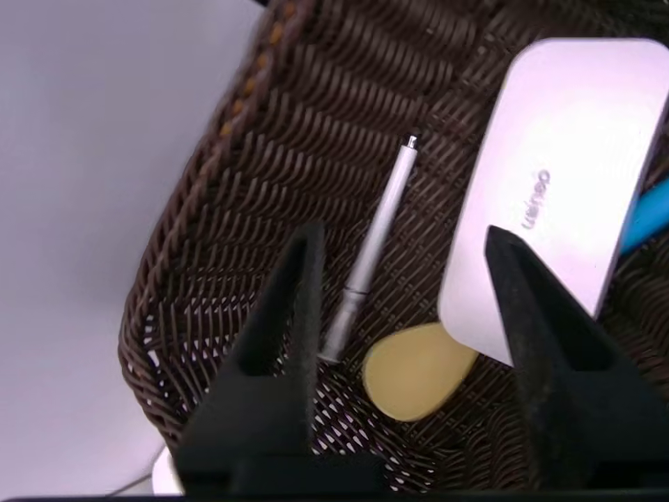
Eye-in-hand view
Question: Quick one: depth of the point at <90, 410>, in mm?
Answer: The camera is 292 millimeters from the point at <90, 410>.

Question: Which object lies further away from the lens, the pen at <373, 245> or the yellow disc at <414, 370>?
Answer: The pen, by depth.

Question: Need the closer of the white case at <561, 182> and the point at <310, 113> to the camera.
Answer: That would be the white case at <561, 182>.

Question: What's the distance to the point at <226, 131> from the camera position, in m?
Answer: Roughly 0.18 meters from the viewpoint.

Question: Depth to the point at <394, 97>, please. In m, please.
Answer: Looks like 0.21 meters.

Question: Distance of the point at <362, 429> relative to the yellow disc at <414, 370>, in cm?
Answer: About 6 centimeters, straight-line.

